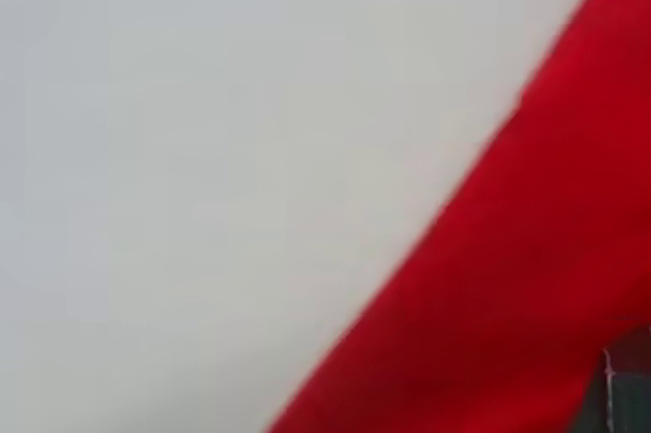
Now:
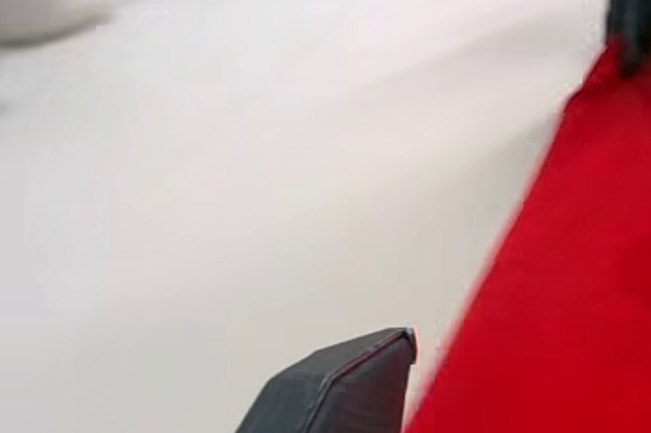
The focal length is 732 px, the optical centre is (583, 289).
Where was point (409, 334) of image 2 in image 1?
on the gripper
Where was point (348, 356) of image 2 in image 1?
on the gripper
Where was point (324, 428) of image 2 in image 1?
on the gripper
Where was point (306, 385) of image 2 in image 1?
on the gripper
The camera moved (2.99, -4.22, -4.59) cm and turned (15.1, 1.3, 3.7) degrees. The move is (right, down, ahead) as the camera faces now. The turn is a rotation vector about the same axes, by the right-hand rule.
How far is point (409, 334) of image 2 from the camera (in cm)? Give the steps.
Same point in image 1: it moves with the camera, so can't triangulate
Estimated depth ≈ 10.3 cm
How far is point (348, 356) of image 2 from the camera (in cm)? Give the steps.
Same point in image 1: it moves with the camera, so can't triangulate
Estimated depth ≈ 8.5 cm
